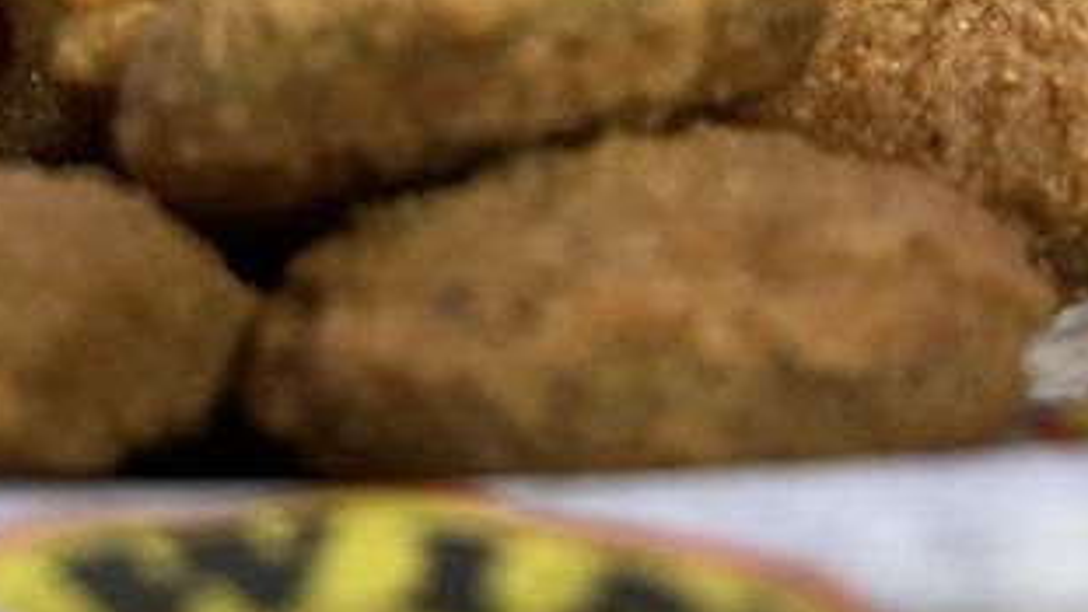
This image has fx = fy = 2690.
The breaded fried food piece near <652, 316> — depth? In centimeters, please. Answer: Maybe 14.1 cm.
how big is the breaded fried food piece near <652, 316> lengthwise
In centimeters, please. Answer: 4.3 cm end to end.
